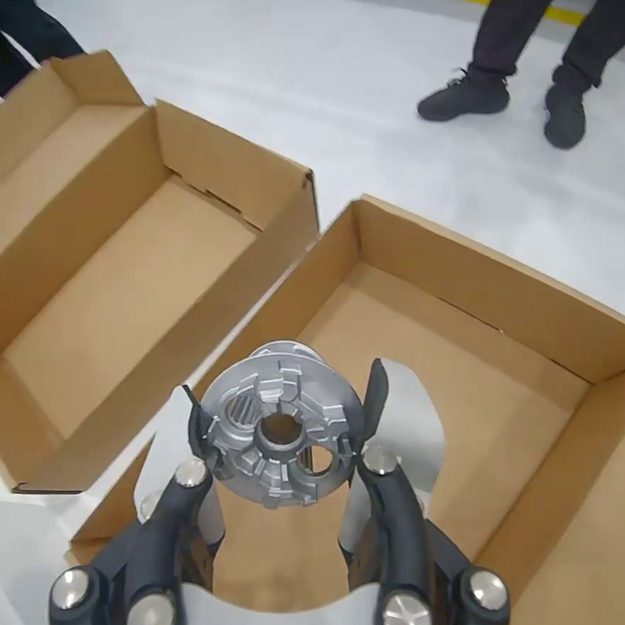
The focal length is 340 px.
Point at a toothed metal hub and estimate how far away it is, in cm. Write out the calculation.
Location: (279, 403)
Endpoints: (239, 362), (325, 495)
Span in the image = √((325 − 239)² + (495 − 362)²) = 158 px
True span ≈ 5.2 cm
Depth = focal length × true span / span in the image = 340 × 5.2 / 158 = 11.2 cm
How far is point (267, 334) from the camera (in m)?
0.259
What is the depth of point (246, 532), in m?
0.256
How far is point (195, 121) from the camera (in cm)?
30.3
